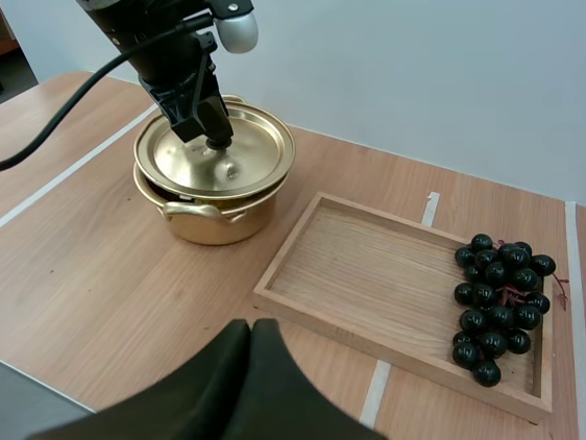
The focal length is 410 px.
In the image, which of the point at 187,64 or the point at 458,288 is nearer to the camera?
the point at 187,64

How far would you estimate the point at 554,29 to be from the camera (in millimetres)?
403

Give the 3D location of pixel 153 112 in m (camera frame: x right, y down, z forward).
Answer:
(-0.217, -0.169, 0.638)

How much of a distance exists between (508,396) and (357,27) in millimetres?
418

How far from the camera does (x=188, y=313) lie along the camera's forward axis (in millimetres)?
385

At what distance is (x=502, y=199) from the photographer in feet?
1.675

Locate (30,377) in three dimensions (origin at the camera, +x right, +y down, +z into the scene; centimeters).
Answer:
(-21.9, 13.2, 33.8)

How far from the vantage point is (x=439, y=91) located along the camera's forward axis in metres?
0.492

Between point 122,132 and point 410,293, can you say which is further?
point 122,132

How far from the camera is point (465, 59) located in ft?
1.496

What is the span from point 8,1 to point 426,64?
69.9 cm

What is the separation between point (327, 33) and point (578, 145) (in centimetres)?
32.4

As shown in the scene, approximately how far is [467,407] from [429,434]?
0.043 meters

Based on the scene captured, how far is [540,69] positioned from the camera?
430mm

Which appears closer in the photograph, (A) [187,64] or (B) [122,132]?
(A) [187,64]

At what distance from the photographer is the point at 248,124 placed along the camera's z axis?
467 millimetres

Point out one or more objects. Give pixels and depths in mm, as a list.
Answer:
- rectangular wooden tray (359,275): 411 mm

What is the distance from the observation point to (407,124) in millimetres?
539
